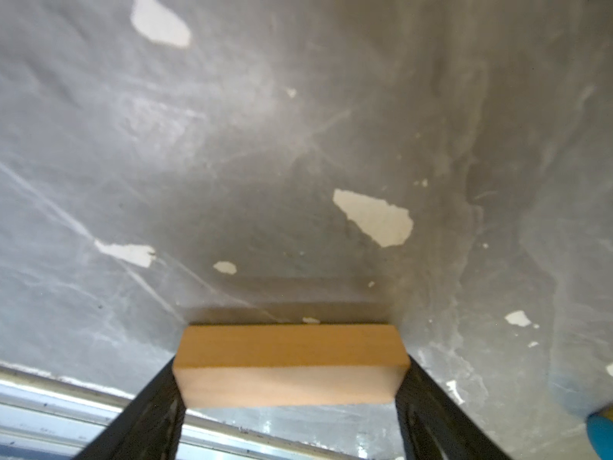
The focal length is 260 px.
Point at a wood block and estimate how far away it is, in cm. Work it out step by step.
Pixel: (272, 365)
Endpoints: (173, 367), (409, 362)
Span in the image = √((409 - 173)² + (367 - 362)²) = 236 px
Physical span ≈ 7.4 cm
Depth = focal length × physical span / span in the image = 260 × 7.4 / 236 = 8.2 cm
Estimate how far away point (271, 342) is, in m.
0.09
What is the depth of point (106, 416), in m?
0.12
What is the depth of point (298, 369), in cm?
7.9
